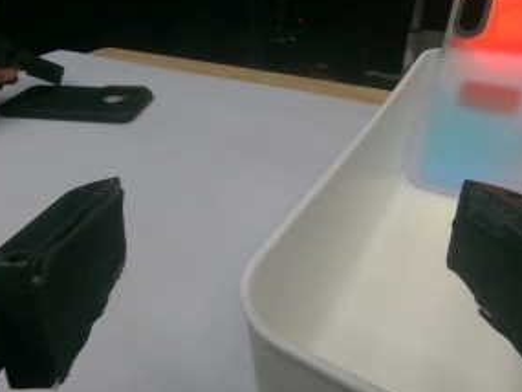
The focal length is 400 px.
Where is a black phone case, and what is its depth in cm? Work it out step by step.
Location: (79, 103)
Edge pixels: (4, 103), (147, 105)
Size in the image = √((147 − 4)² + (105 − 103)²) = 143 px
Physical size ≈ 16.7 cm
Distance = focal length × physical size / size in the image = 400 × 16.7 / 143 = 46.7 cm
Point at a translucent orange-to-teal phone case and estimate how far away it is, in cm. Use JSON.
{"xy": [500, 88], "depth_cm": 27.0}
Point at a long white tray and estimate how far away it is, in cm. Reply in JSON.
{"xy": [317, 207], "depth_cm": 15.7}
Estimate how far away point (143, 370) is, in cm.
19.3
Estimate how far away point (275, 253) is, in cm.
13.1
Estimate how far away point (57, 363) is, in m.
0.07
